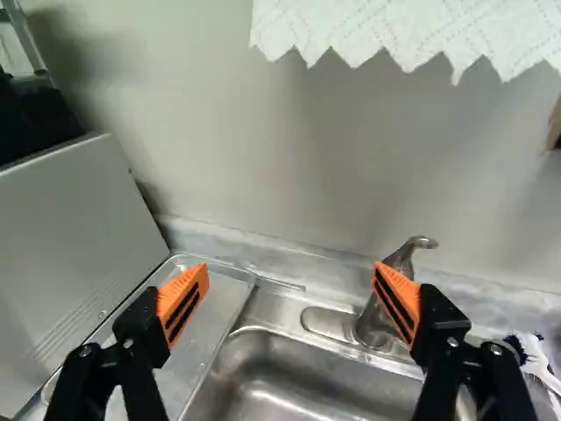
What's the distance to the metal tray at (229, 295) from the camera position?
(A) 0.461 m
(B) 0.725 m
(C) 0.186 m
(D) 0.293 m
A
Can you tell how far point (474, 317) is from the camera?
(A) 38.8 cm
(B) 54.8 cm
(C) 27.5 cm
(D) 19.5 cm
A
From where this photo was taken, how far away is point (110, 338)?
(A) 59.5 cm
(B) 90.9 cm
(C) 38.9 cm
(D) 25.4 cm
C
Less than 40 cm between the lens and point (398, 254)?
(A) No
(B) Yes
B
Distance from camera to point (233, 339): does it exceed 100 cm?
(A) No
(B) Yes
A
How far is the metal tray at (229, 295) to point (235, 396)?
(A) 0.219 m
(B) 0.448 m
A
